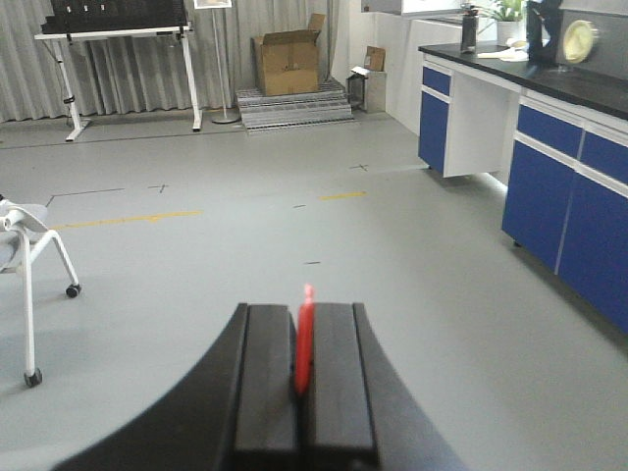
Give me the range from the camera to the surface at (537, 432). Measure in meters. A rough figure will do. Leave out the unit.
1.3
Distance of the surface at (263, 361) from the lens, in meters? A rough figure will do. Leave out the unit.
0.1
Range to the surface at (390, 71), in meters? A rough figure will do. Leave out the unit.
4.2
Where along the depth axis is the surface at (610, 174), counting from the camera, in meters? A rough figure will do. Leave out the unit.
1.5
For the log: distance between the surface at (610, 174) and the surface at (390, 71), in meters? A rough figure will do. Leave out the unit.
2.9
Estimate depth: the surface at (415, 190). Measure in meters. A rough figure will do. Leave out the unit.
2.8
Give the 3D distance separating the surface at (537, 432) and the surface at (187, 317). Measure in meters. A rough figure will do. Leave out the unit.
1.2
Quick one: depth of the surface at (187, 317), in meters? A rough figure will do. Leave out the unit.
1.8
